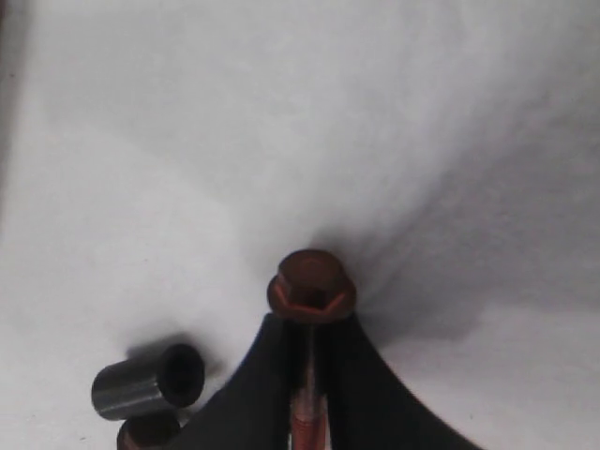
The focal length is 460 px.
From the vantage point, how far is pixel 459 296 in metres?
0.10

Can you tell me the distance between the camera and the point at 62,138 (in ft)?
0.41

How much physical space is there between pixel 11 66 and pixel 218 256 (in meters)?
0.07

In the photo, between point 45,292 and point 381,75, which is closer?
point 381,75

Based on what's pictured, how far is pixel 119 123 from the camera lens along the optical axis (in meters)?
0.12

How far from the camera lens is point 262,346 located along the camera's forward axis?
0.10 m

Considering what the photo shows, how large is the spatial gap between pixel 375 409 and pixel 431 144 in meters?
0.05

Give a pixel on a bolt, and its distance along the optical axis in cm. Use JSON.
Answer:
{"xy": [312, 285], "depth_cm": 9.7}

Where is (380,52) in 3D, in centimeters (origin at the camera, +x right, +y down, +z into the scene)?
(1.4, -2.9, 8.8)

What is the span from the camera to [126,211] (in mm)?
127

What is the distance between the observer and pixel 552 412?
0.338 ft

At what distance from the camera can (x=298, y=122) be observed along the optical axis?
99 mm

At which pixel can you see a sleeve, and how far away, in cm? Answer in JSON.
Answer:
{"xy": [148, 381], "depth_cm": 12.6}

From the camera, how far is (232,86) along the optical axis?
10.2 centimetres

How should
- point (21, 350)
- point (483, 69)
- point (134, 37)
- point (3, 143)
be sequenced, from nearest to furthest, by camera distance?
point (483, 69) → point (134, 37) → point (3, 143) → point (21, 350)

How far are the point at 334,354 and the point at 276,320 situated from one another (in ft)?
0.06

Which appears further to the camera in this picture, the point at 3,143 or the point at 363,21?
the point at 3,143

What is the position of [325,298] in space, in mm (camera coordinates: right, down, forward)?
(4, 20, 98)
